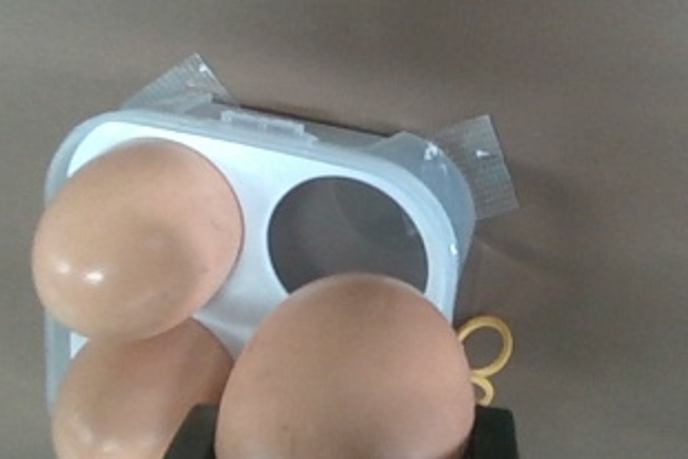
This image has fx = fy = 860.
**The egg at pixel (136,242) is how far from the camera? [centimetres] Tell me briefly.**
In camera coordinates, the egg at pixel (136,242) has a depth of 17.4 cm.

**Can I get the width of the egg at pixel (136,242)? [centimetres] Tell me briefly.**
Side to side, the width of the egg at pixel (136,242) is about 4.5 cm.

